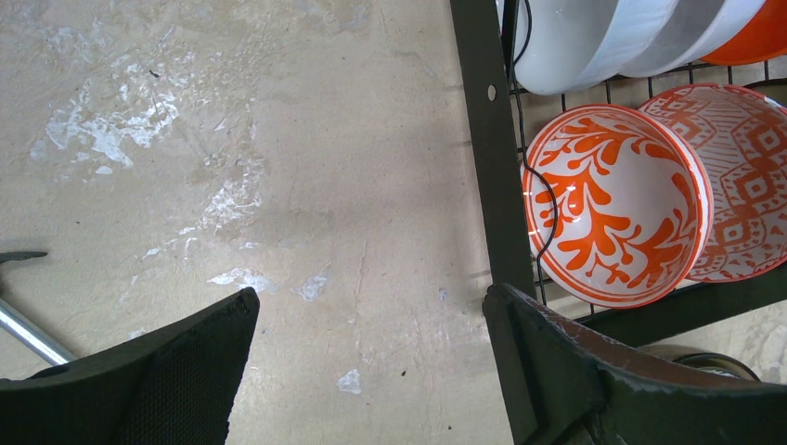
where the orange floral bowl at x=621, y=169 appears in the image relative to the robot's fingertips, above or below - above
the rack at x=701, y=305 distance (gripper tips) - 24.0 cm
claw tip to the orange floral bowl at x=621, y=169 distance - 18.5 cm
